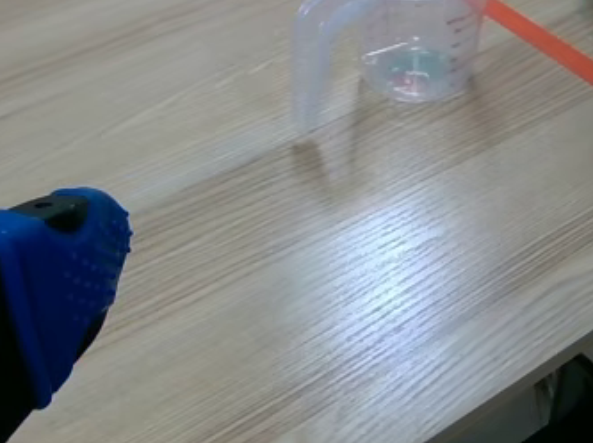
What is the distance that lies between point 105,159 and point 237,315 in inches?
6.01

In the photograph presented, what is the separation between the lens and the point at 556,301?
334 mm

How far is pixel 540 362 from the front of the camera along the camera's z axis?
314 mm

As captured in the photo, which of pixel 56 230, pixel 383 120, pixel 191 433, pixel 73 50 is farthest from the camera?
pixel 73 50

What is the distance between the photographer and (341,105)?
0.448 m

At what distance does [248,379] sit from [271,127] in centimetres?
17.5

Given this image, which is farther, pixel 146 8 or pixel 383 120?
pixel 146 8

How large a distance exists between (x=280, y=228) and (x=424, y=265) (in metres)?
0.082

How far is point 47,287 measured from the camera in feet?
0.314

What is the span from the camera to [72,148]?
452 mm

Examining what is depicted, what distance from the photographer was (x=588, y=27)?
0.472 meters

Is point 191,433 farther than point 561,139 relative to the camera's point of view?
No

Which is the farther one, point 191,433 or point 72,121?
point 72,121

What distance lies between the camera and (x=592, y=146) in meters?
0.398

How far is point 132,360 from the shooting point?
34.2cm

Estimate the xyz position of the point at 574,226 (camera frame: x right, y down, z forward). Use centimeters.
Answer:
(14.6, 0.3, 36.2)

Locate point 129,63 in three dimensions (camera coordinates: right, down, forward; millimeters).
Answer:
(-120, -114, 506)

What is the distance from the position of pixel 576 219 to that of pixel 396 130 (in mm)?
120

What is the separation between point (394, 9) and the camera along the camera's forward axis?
380 mm

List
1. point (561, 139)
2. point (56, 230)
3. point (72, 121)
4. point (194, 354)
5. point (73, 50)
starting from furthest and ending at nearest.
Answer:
point (73, 50)
point (72, 121)
point (561, 139)
point (194, 354)
point (56, 230)

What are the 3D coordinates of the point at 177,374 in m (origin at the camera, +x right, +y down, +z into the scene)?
(-0.056, 0.071, 0.334)

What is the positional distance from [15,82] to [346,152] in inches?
9.98

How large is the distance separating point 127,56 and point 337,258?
24.7 cm
